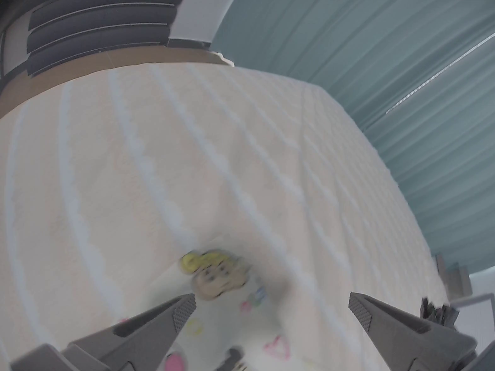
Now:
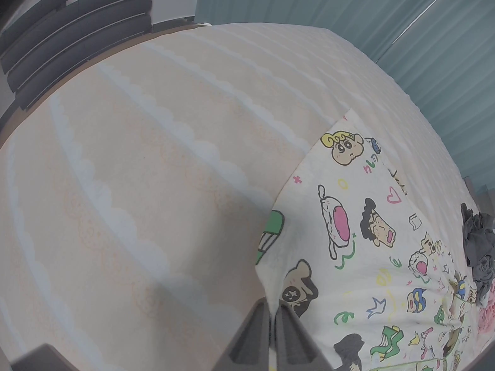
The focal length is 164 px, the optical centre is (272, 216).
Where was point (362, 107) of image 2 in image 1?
[287, 201]
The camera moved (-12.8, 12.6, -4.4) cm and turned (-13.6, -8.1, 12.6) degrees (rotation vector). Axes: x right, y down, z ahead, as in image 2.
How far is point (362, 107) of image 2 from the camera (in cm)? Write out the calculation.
Match in image 1: (287, 201)
Lens distortion: too large to triangulate
Depth: about 24.3 cm
